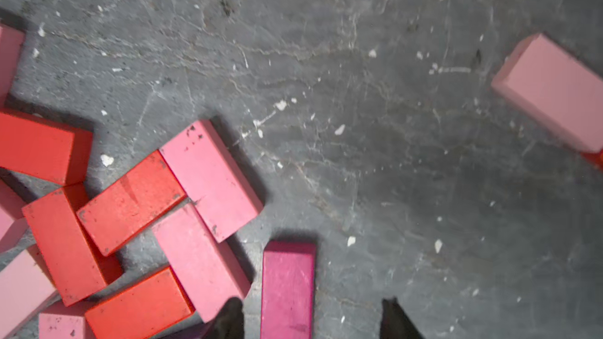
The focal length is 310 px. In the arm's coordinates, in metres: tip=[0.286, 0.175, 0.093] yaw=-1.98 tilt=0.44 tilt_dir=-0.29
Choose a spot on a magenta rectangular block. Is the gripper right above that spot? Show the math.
Magenta rectangular block: at (290, 258)
Where the gripper would land: (325, 224)
Error right in the image ≈ -0.018 m
Error up in the image ≈ -0.013 m
Image right, in the arm's axes = (cos(yaw), sin(yaw)) = (cos(-1.98), sin(-1.98)) = (-0.398, -0.917)
Image up, in the arm's axes = (-sin(yaw), cos(yaw)) = (0.917, -0.398)
Move = error right * image right + error up * image up = -0.018 * (-0.398, -0.917) + (-0.013) * (0.917, -0.398) = (-0.005, 0.022) m
Goal = tip + move = (0.286, 0.175) + (-0.005, 0.022) = (0.281, 0.197) m
Length of the move = sqrt((-0.005)^2 + 0.022^2) = 0.023 m
Lined up (within 0.02 m)? 0.023 >= 0.02, so no
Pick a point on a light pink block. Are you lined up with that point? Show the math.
Light pink block: at (543, 81)
Where the gripper would land: (325, 224)
Error right in the image ≈ 0.113 m
Error up in the image ≈ 0.077 m
Image right, in the arm's axes = (cos(yaw), sin(yaw)) = (cos(-1.98), sin(-1.98)) = (-0.398, -0.917)
Image up, in the arm's axes = (-sin(yaw), cos(yaw)) = (0.917, -0.398)
Move = error right * image right + error up * image up = 0.113 * (-0.398, -0.917) + 0.077 * (0.917, -0.398) = (0.026, -0.134) m
Goal = tip + move = (0.286, 0.175) + (0.026, -0.134) = (0.312, 0.041) m
Length of the move = sqrt(0.026^2 + (-0.134)^2) = 0.136 m
Lined up (within 0.02 m)? 0.136 >= 0.02, so no
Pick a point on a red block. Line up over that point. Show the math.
Red block: at (83, 271)
Where the gripper would land: (325, 224)
Error right in the image ≈ -0.141 m
Error up in the image ≈ -0.025 m
Image right, in the arm's axes = (cos(yaw), sin(yaw)) = (cos(-1.98), sin(-1.98)) = (-0.398, -0.917)
Image up, in the arm's axes = (-sin(yaw), cos(yaw)) = (0.917, -0.398)
Move = error right * image right + error up * image up = -0.141 * (-0.398, -0.917) + (-0.025) * (0.917, -0.398) = (0.033, 0.139) m
Goal = tip + move = (0.286, 0.175) + (0.033, 0.139) = (0.319, 0.314) m
Length of the move = sqrt(0.033^2 + 0.139^2) = 0.143 m
Lined up before the move (within 0.02 m)? 0.143 >= 0.02, so no
